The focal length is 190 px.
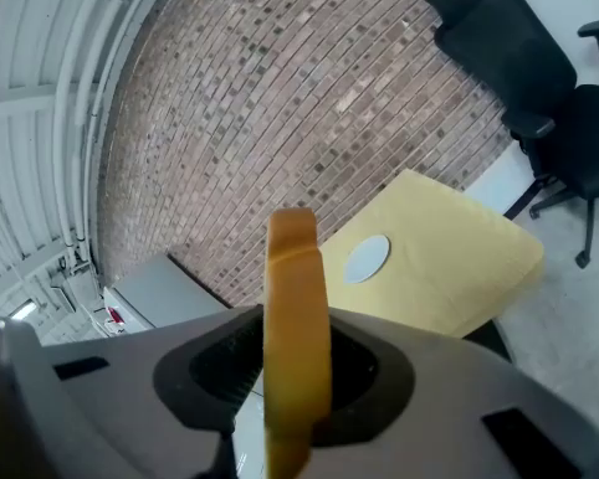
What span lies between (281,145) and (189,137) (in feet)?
1.978

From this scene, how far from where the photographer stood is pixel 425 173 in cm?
81.8

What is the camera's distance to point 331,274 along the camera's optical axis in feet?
2.074

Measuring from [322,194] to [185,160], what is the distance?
0.898 m

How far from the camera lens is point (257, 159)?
943 mm

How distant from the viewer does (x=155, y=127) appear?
93.2 cm

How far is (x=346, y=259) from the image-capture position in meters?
0.614

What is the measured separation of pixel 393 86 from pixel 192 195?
133.6 cm

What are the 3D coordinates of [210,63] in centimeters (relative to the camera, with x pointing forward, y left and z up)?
(69.8, 47.4, 94.8)

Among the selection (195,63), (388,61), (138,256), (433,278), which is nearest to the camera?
(433,278)

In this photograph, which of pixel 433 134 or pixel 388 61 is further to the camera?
pixel 433 134

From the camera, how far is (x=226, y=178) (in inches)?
40.70

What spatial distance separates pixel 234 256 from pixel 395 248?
1.149 meters

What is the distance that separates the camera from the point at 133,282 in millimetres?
1121

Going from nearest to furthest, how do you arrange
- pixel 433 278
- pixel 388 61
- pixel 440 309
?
pixel 440 309 → pixel 433 278 → pixel 388 61

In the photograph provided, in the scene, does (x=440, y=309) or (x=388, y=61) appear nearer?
(x=440, y=309)

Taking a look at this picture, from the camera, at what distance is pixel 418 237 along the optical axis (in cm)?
39.6

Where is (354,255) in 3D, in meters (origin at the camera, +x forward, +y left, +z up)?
(0.578, -0.171, -0.049)

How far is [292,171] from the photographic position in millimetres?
945

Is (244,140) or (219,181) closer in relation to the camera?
(244,140)

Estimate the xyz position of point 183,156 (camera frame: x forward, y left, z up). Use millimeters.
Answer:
(1012, 750, 524)

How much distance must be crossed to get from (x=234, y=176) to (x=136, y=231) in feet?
4.499

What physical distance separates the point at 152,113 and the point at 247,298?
5.268ft
